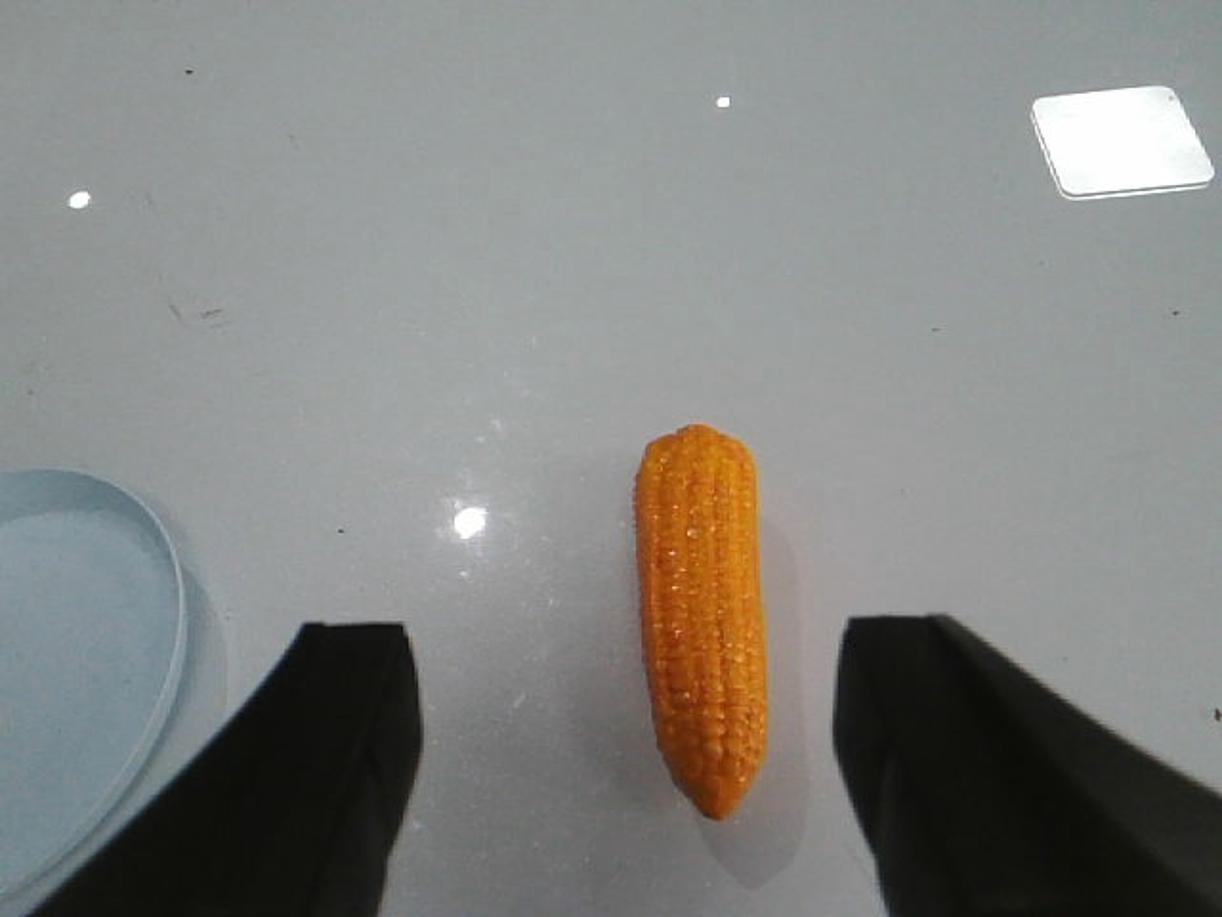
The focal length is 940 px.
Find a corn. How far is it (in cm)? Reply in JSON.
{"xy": [697, 539], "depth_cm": 32.5}
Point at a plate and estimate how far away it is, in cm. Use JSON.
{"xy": [90, 577], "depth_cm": 40.0}
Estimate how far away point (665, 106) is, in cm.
53.0
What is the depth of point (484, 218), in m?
0.496
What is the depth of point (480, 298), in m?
0.465
